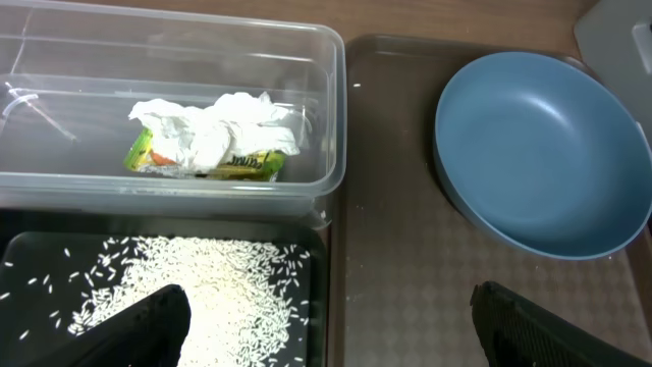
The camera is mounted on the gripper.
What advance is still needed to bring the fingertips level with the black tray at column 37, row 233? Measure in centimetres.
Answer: Around 15.2 cm forward.
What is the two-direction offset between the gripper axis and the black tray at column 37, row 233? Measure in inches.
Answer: It's 9.4 in left and 3.3 in down.
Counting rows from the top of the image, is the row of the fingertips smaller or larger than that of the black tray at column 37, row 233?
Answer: The row number is larger for the fingertips.
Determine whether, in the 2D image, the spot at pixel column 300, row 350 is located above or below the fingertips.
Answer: In the 2D image, the spot at pixel column 300, row 350 is below the fingertips.
